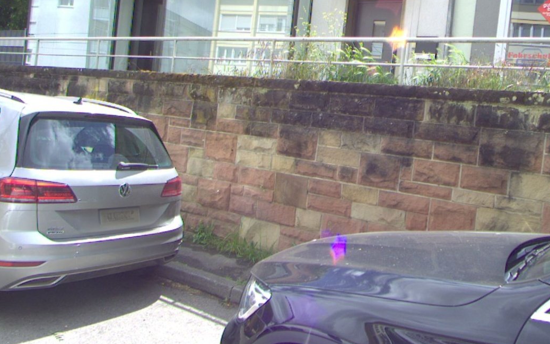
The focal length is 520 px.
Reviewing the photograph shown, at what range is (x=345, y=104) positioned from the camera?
4.94 metres

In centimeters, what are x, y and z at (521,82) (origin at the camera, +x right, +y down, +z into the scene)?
(206, -73, 413)

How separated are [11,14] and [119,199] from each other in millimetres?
15412

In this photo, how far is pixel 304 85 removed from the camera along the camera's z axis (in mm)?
5230

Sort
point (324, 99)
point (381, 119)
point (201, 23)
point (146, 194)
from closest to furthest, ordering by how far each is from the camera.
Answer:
point (146, 194) < point (381, 119) < point (324, 99) < point (201, 23)

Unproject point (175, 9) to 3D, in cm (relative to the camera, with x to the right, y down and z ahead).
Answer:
(-207, -334, 1146)

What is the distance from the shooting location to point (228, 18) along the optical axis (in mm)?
10608

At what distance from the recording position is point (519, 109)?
397 centimetres

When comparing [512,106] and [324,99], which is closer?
[512,106]

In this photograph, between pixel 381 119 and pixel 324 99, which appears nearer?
pixel 381 119

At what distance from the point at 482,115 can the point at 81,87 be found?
5618 mm

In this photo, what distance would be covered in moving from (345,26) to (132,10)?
8.75m

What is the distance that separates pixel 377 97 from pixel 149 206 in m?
2.19

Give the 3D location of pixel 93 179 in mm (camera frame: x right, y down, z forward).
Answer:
(-1310, 47, 4074)

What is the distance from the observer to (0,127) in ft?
13.4

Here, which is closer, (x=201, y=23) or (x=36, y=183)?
(x=36, y=183)

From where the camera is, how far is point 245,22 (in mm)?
10933

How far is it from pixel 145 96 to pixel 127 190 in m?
2.83

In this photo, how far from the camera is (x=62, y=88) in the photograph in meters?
7.89

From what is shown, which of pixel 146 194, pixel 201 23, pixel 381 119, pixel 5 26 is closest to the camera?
pixel 146 194

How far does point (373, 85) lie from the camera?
188 inches

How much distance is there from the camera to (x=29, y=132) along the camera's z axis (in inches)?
162

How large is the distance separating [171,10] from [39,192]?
8356 mm
